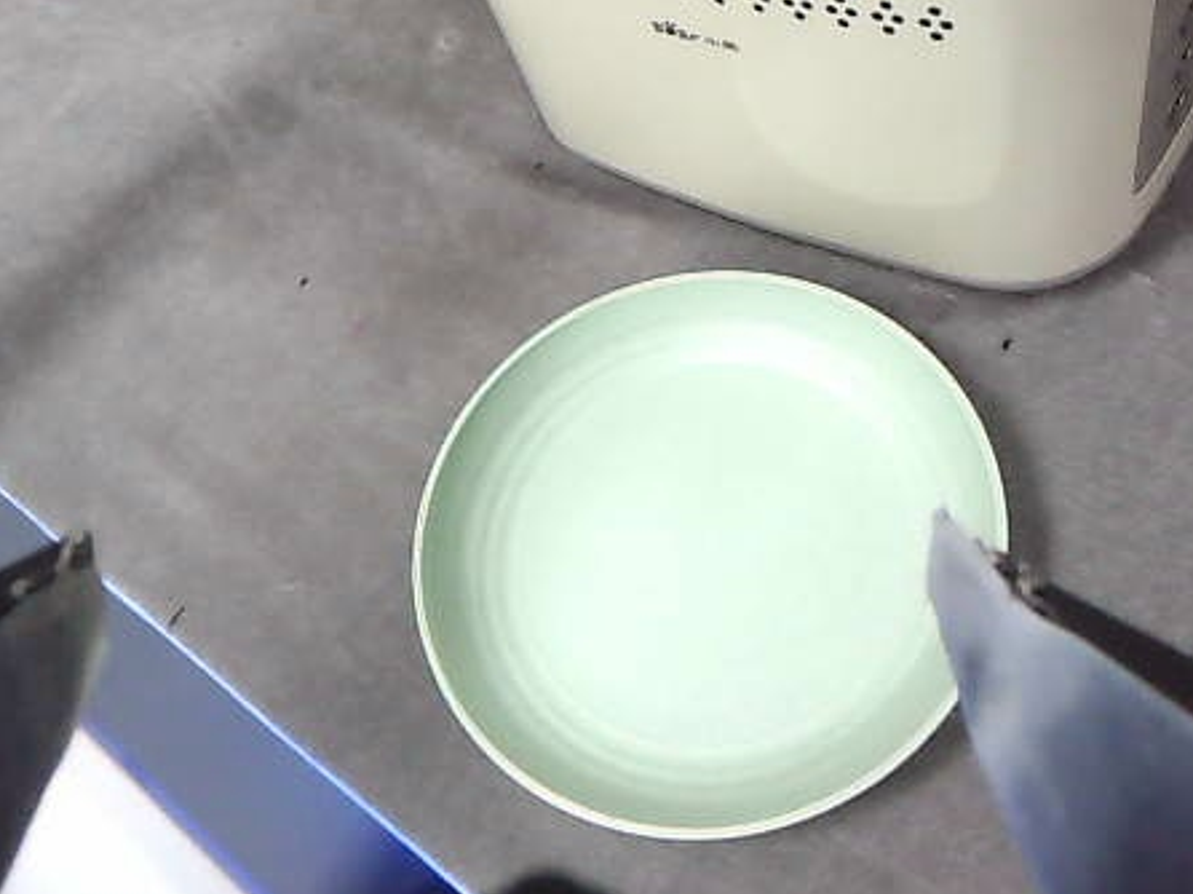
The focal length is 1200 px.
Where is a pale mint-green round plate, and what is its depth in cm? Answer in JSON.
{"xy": [678, 624], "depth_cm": 41.0}
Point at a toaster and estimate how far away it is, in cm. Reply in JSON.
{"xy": [926, 44], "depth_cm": 33.2}
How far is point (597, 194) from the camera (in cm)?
52.4
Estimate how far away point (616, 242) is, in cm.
50.7
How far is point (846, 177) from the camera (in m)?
0.41
